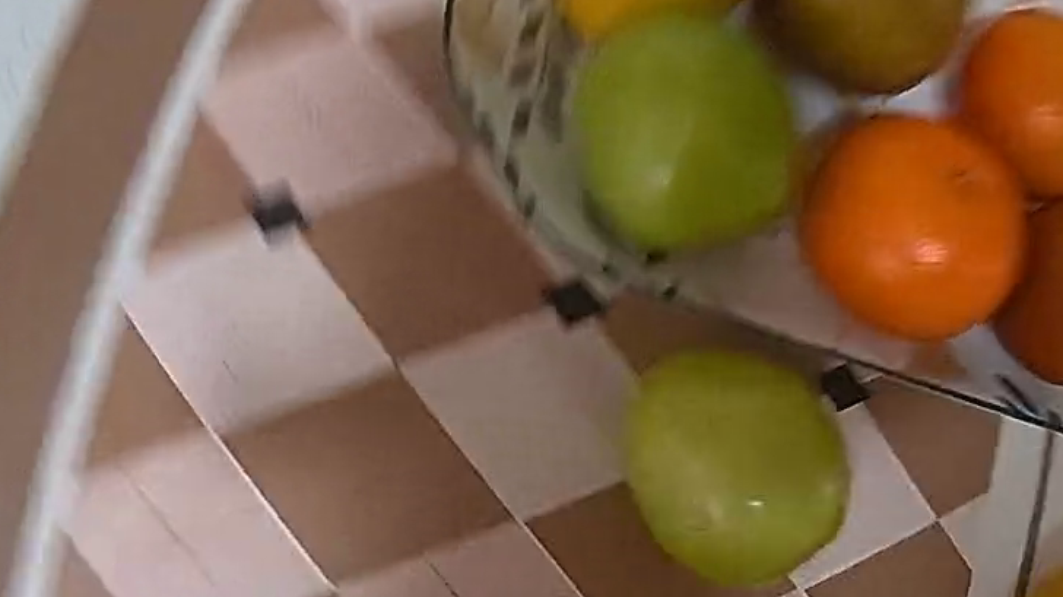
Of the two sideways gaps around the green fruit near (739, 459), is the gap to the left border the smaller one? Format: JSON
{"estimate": "no"}
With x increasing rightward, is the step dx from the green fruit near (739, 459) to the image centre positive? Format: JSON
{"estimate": "no"}
